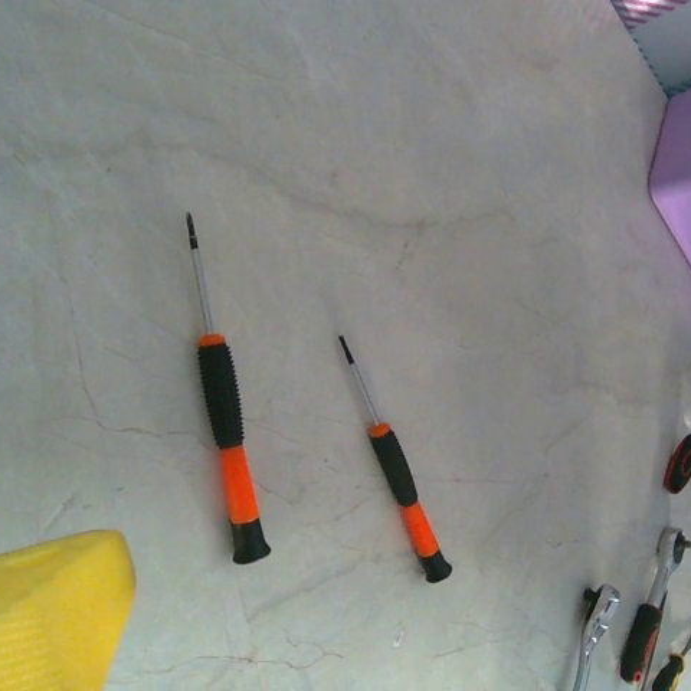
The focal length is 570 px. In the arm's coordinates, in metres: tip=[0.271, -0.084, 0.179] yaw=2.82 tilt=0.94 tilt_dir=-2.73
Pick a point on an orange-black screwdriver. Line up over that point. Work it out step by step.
Orange-black screwdriver: at (219, 375)
Spot straight below the gripper: (98, 481)
Error right in the picture ≈ 0.039 m
Error up in the picture ≈ 0.039 m
Picture right, in the arm's axes = (cos(yaw), sin(yaw)) = (cos(2.82), sin(2.82)) = (-0.949, 0.316)
Picture up, in the arm's axes = (-sin(yaw), cos(yaw)) = (-0.316, -0.949)
Move = error right × picture right + error up × picture up = 0.039 × (-0.949, 0.316) + 0.039 × (-0.316, -0.949) = (-0.049, -0.025) m
Target = tip + move = (0.271, -0.084) + (-0.049, -0.025) = (0.222, -0.109) m
Distance to move = √((-0.049)² + (-0.025)²) = 0.055 m
Lined up before moving (within 0.02 m)? 0.055 ≥ 0.02, so no
